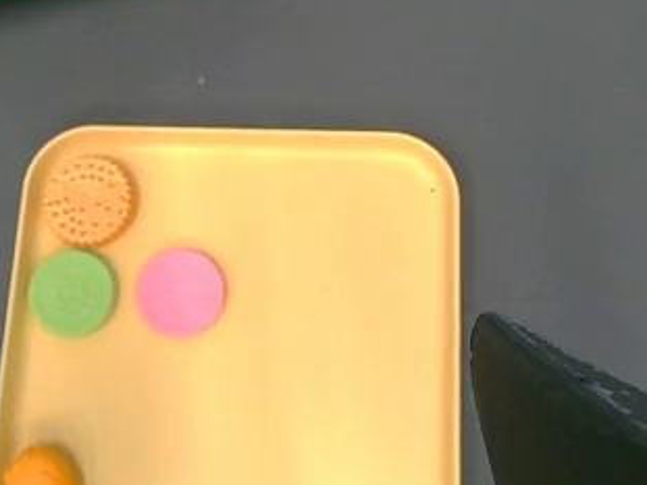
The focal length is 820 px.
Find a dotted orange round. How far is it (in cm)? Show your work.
Pixel: (88, 192)
Edge pixels: (42, 201), (136, 201)
Size in pixels = 136 - 42 = 94 px
Physical size ≈ 4.9 cm
Distance from the camera = focal length × physical size / size in pixels = 820 × 4.9 / 94 = 42.7 cm
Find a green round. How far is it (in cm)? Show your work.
Pixel: (73, 288)
Edge pixels: (28, 293), (115, 293)
Size in pixels = 115 - 28 = 87 px
Physical size ≈ 4.5 cm
Distance from the camera = focal length × physical size / size in pixels = 820 × 4.5 / 87 = 42.4 cm
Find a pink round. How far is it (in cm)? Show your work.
Pixel: (179, 286)
Edge pixels: (136, 292), (225, 292)
Size in pixels = 225 - 136 = 89 px
Physical size ≈ 4.5 cm
Distance from the camera = focal length × physical size / size in pixels = 820 × 4.5 / 89 = 41.5 cm
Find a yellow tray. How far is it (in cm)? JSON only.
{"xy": [263, 454], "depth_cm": 38.8}
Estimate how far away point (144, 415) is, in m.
0.398
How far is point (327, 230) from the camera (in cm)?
41.1
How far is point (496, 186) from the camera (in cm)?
41.1
